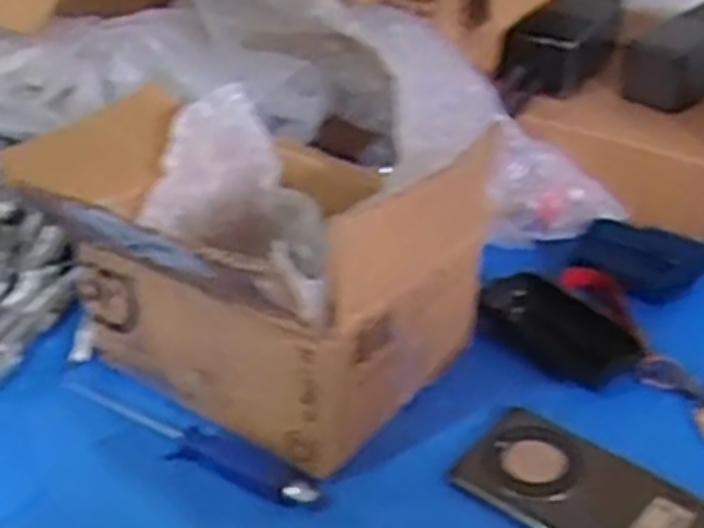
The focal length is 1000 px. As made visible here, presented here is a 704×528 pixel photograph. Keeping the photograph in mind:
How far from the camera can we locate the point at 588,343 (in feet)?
2.086

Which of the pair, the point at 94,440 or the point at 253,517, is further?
the point at 94,440

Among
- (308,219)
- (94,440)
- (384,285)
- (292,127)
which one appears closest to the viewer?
(384,285)

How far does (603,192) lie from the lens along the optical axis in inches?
28.38

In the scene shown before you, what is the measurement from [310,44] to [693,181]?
30.3 cm

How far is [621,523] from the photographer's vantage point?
518 mm

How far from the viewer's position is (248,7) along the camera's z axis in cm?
75.6

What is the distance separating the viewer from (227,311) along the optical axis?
0.535m

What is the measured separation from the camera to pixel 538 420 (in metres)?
0.585

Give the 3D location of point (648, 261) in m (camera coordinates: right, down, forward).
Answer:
(0.205, -0.002, 0.689)

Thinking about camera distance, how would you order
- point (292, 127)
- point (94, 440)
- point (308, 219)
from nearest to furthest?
point (94, 440), point (308, 219), point (292, 127)

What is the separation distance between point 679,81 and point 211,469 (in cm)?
45.6

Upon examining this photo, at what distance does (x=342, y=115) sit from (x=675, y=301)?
30.4 cm

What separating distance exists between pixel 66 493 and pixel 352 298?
7.80 inches

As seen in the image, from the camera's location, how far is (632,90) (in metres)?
0.790

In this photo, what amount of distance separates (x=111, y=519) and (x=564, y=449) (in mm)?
251

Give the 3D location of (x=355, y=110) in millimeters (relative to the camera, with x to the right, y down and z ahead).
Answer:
(3, -124, 807)

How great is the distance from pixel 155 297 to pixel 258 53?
0.284 metres

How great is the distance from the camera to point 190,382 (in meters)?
0.581

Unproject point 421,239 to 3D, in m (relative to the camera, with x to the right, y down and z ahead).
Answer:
(0.037, -0.013, 0.535)

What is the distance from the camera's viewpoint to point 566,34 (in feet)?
2.474

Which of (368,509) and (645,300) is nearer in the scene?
(368,509)
